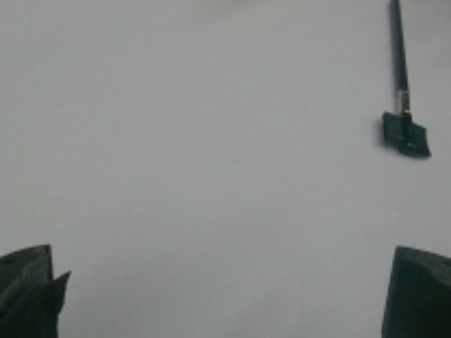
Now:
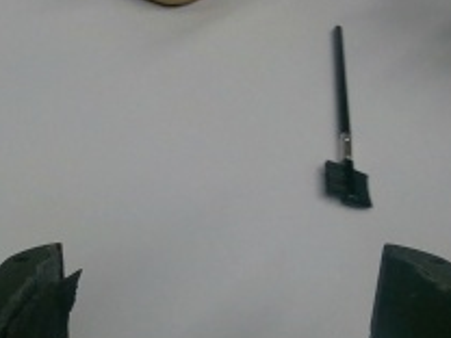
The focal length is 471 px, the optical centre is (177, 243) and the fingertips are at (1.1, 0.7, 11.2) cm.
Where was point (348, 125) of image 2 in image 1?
[406, 83]
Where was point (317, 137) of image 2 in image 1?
[373, 92]
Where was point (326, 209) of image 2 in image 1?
[381, 157]
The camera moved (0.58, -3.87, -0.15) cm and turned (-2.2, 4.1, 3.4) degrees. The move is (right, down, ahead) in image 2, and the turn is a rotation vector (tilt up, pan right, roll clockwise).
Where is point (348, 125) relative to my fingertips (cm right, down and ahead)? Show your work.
Same point in image 1: (406, 83)
Lens distortion: small
With the camera's turn undone = (406, 83) rotated by (2.2, -4.1, -3.4) degrees = (358, 56)
Parallax in y = 56 - 125 = -69 px
Pixels from centre = 56 - 243 = -187 px
Depth = (focal length × move down - pixels from centre × move ahead) / parallax = (471 × (-3.87) - (-187) × (-0.15)) / (-69) = (-1822.77 - 28.05) / (-69) = -1850.82 / (-69) = 26.8 cm
Right of the camera = (x - centre x) × depth / focal length = (348 - 177) × 26.8 / 471 = 9.7 cm
Down from the camera = (y - centre y) × depth / focal length = (125 - 243) × 26.8 / 471 = -6.7 cm
Offset = (right, down, depth) - fingertips = (9.7, -6.7, 26.8) - (1.1, 0.7, 11.2) = (8.6, -7.4, 15.6) cm
Between the fingers? no
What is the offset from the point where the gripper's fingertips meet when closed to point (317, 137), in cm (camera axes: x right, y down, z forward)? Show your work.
Same point in image 1: (373, 92)
Lens distortion: small
With the camera's turn undone = (373, 92) rotated by (2.2, -4.1, -3.4) degrees = (327, 66)
Parallax in y = 66 - 137 = -71 px
Pixels from centre = 66 - 243 = -177 px
Depth = (focal length × move down - pixels from centre × move ahead) / parallax = (471 × (-3.87) - (-177) × (-0.15)) / (-71) = (-1822.77 - 26.55) / (-71) = -1849.32 / (-71) = 26.0 cm
Right of the camera = (x - centre x) × depth / focal length = (317 - 177) × 26.0 / 471 = 7.7 cm
Down from the camera = (y - centre y) × depth / focal length = (137 - 243) × 26.0 / 471 = -5.9 cm
Offset = (right, down, depth) - fingertips = (7.7, -5.9, 26.0) - (1.1, 0.7, 11.2) = (6.6, -6.6, 14.8) cm
Between the fingers? no
